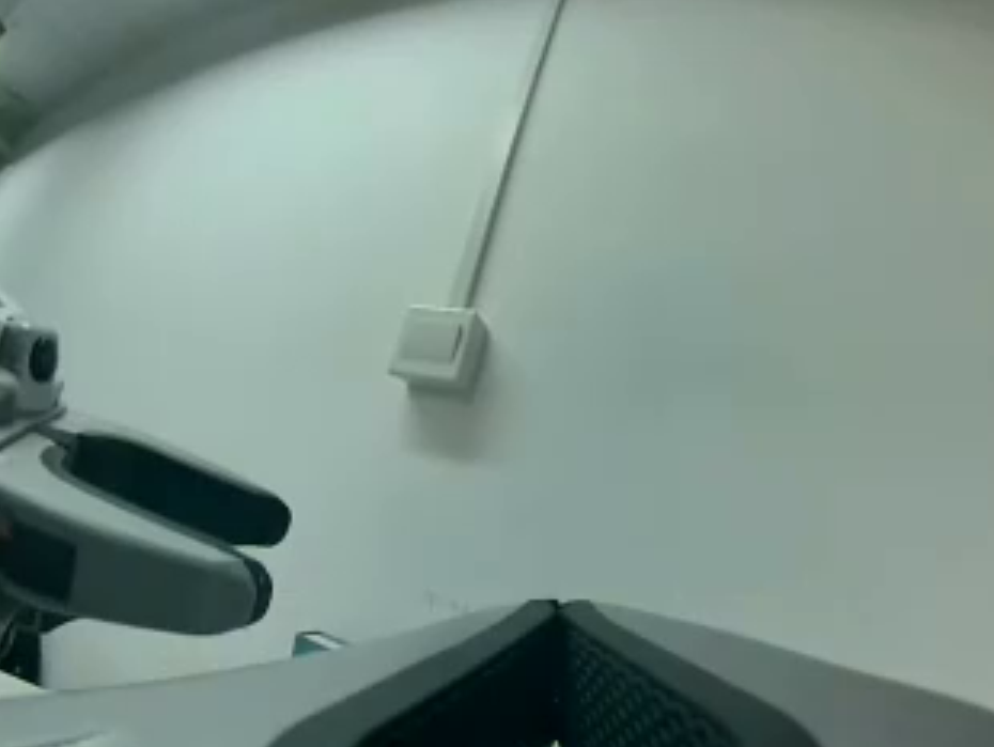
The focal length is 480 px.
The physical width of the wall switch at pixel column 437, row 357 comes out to nine centimetres.
